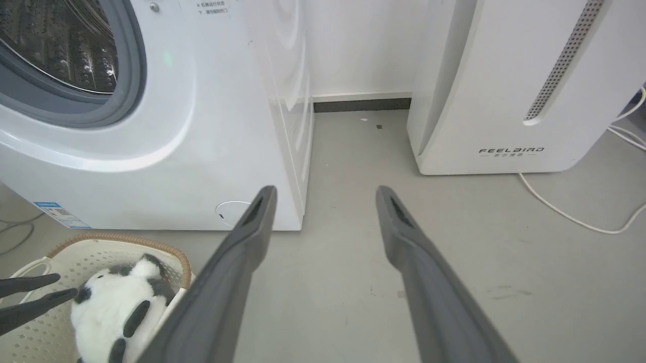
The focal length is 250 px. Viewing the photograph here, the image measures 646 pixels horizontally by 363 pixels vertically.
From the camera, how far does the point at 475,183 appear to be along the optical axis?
639 mm

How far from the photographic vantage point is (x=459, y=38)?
1.402ft

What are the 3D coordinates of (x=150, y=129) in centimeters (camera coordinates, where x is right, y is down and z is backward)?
(-26.5, -7.6, -38.0)

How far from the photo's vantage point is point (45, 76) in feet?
1.34

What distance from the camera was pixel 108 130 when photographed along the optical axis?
386 mm

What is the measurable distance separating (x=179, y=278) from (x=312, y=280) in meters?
0.25

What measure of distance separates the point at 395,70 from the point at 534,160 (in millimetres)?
459

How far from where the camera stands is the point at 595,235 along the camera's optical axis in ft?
1.66

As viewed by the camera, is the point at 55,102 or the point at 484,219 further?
the point at 484,219

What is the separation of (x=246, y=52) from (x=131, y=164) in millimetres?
312

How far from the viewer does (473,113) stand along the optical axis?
49.2cm

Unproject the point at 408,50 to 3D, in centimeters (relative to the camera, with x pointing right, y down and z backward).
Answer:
(25.9, -38.7, -74.2)

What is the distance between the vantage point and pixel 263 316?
1.532 ft

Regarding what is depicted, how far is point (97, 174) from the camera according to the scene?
1.430 ft

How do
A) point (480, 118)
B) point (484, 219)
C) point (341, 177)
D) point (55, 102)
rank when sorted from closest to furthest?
point (55, 102)
point (480, 118)
point (484, 219)
point (341, 177)

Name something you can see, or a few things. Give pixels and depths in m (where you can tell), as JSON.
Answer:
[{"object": "white cord", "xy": [570, 217]}, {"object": "white slanted appliance marked FEELBIRD", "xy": [504, 90], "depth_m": 0.447}]

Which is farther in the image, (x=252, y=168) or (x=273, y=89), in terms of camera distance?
(x=252, y=168)

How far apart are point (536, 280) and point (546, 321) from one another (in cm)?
7.5
